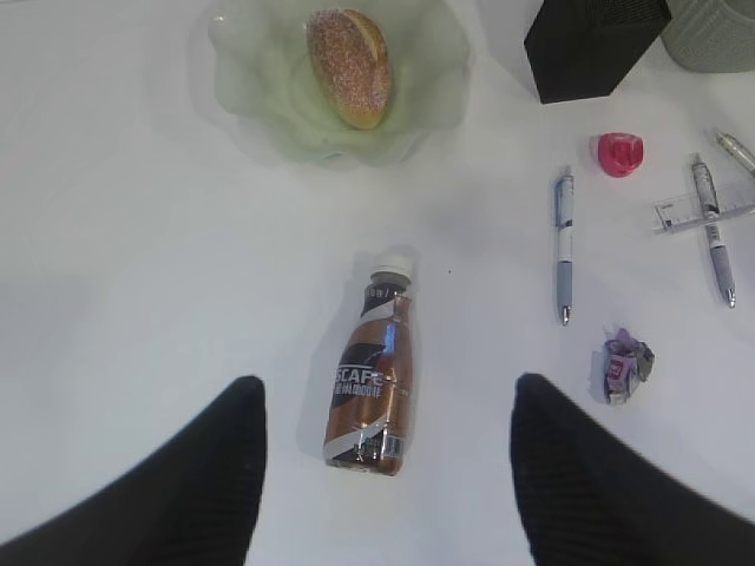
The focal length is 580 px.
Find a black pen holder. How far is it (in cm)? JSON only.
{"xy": [583, 44], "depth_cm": 47.8}
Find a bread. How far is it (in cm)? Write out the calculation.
Position in the image: (345, 40)
Endpoints: (315, 74), (388, 63)
Size in the image = sqrt((388 - 315)^2 + (74 - 63)^2) = 74 px
True size: about 6.3 cm
Distance = focal length * true size / size in the image = 580 * 6.3 / 74 = 49.4 cm
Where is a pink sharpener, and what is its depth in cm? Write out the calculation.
Position in the image: (619, 150)
Endpoints: (621, 133), (621, 176)
Size in the image = 176 - 133 = 43 px
True size: about 3.9 cm
Distance = focal length * true size / size in the image = 580 * 3.9 / 43 = 52.6 cm
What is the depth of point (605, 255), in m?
0.519
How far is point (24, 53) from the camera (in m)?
0.521
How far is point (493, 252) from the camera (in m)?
0.509
